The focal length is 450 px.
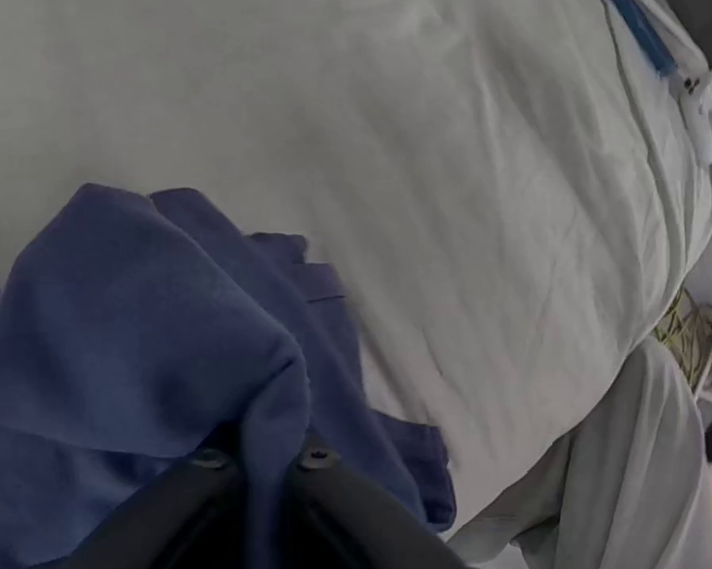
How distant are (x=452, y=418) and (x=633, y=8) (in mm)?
617

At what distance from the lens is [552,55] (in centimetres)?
36.7

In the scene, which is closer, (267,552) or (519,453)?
(267,552)

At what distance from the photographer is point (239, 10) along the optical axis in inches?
9.77

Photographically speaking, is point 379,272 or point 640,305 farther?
point 640,305

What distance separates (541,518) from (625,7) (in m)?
0.638

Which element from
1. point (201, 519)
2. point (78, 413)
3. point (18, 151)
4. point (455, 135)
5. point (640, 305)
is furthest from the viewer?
point (640, 305)

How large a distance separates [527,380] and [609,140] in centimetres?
24.8

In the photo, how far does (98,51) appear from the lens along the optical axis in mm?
203

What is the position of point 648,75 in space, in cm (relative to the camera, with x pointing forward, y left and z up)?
(45.3, -37.8, 24.0)

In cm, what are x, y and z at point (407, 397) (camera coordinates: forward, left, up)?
(23.1, -2.8, -5.9)

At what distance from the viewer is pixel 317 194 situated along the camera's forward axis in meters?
0.237

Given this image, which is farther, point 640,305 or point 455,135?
point 640,305

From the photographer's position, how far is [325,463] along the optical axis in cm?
9.2

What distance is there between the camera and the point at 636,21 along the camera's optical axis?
0.480 metres

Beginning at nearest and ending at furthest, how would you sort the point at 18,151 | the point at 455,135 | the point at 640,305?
1. the point at 18,151
2. the point at 455,135
3. the point at 640,305

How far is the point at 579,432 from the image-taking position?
38.4cm

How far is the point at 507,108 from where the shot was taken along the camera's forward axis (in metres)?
0.319

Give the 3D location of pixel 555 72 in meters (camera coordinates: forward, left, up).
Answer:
(0.361, -0.190, 0.184)

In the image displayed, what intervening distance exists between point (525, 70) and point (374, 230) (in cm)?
22.6

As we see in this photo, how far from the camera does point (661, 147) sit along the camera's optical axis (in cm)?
40.2

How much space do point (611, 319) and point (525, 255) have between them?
3.90 inches

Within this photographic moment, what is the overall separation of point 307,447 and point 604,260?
0.997ft
